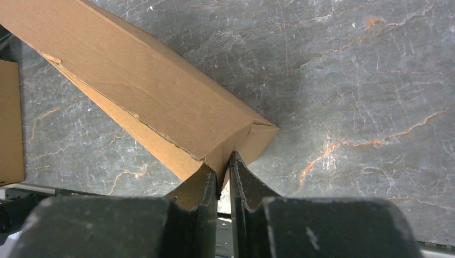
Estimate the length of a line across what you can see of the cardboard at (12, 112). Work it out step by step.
Real size ≈ 25.5 cm
Endpoints: (12, 62), (12, 183)
Size in pixels = 183 - 62 = 121 px
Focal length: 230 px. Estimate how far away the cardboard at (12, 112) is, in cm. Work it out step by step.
Distance = focal length * real size / size in pixels = 230 * 25.5 / 121 = 48.5 cm
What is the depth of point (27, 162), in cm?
50.5
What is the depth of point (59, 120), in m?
0.47
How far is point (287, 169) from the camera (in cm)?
32.3
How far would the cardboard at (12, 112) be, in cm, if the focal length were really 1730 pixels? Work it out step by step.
Distance = focal length * real size / size in pixels = 1730 * 25.5 / 121 = 364.6 cm
